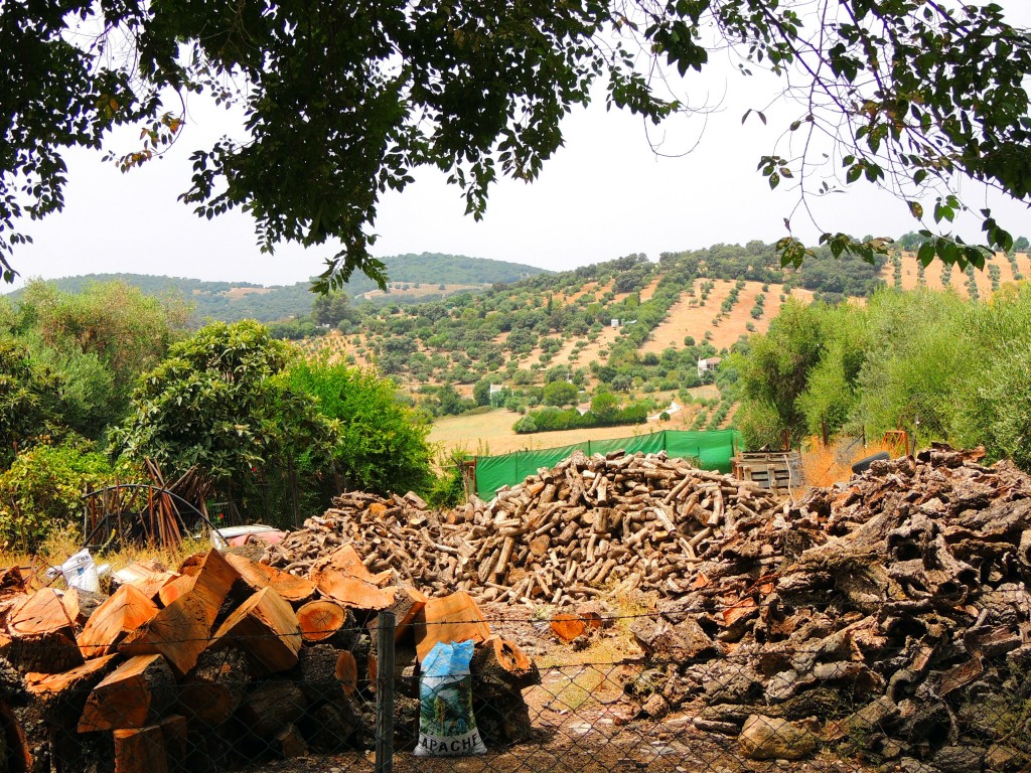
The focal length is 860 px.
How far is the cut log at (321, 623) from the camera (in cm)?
561.7
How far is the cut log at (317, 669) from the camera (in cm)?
532.8
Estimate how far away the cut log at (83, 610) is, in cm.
587.5
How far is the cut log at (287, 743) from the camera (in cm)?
515.6
